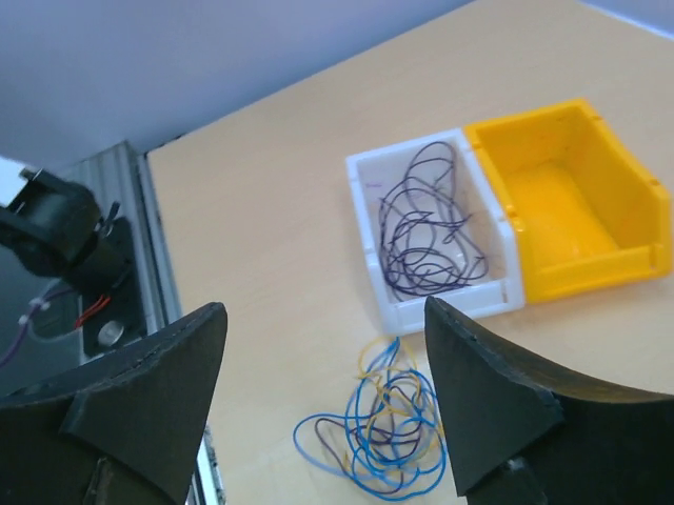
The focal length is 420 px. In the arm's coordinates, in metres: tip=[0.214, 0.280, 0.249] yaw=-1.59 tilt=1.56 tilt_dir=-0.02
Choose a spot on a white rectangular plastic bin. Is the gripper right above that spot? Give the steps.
White rectangular plastic bin: pixel (375, 170)
Spot straight below the gripper: (394, 462)
Offset right in the picture: about 0.012 m (as if seen from straight overhead; perspective puts the point's pixel left of the landing spot)
Offset up in the picture: about 0.255 m
Picture right, in the arm's axes = (cos(yaw), sin(yaw)) = (cos(-1.59), sin(-1.59)) = (-0.019, -1.000)
Picture up, in the arm's axes = (-sin(yaw), cos(yaw)) = (1.000, -0.019)
Move = offset right * picture right + offset up * picture up = 0.012 * (-0.019, -1.000) + 0.255 * (1.000, -0.019) = (0.255, -0.017) m
New position = tip + move = (0.214, 0.280) + (0.255, -0.017) = (0.469, 0.263) m
Length of the move = sqrt(0.255^2 + (-0.017)^2) = 0.256 m
Lined up (within 0.02 m)? 0.256 >= 0.02, so no
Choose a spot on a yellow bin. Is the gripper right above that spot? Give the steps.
Yellow bin: pixel (586, 209)
Spot straight below the gripper: (394, 462)
Offset right in the picture: about 0.214 m
Offset up in the picture: about 0.216 m
Picture right, in the arm's axes = (cos(yaw), sin(yaw)) = (cos(-1.59), sin(-1.59)) = (-0.019, -1.000)
Picture up, in the arm's axes = (-sin(yaw), cos(yaw)) = (1.000, -0.019)
Move = offset right * picture right + offset up * picture up = 0.214 * (-0.019, -1.000) + 0.216 * (1.000, -0.019) = (0.212, -0.218) m
New position = tip + move = (0.214, 0.280) + (0.212, -0.218) = (0.426, 0.062) m
Length of the move = sqrt(0.212^2 + (-0.218)^2) = 0.304 m
Lined up (within 0.02 m)? 0.304 >= 0.02, so no
